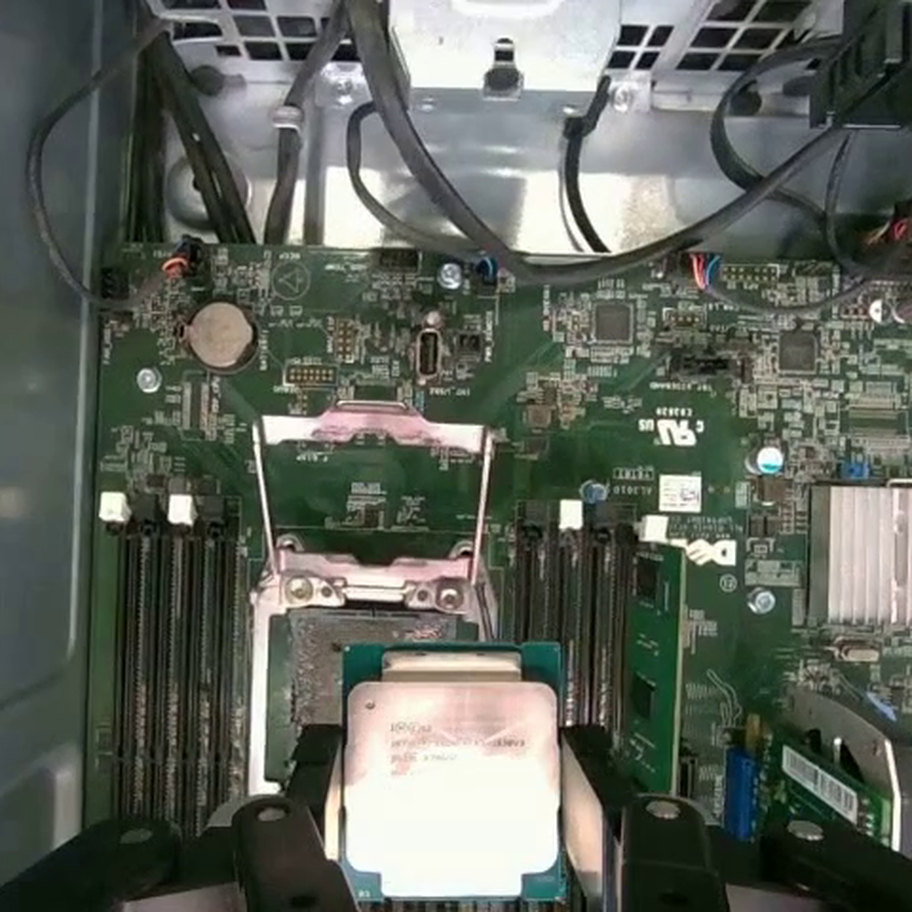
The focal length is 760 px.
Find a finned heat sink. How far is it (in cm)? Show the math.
Location: (890, 555)
Opposite edges: (892, 487), (892, 627)
Apparent size = 627 - 487 = 140 px
True size ~ 4.2 cm
Depth = focal length * true size / apparent size = 760 * 4.2 / 140 = 22.8 cm
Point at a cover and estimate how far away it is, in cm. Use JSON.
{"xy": [373, 430], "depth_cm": 23.6}
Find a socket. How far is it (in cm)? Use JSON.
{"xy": [304, 669], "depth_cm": 23.2}
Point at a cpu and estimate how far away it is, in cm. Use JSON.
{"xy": [451, 776], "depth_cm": 15.0}
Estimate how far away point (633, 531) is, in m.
0.224
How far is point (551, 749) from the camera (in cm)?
15.0
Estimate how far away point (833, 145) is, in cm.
21.6
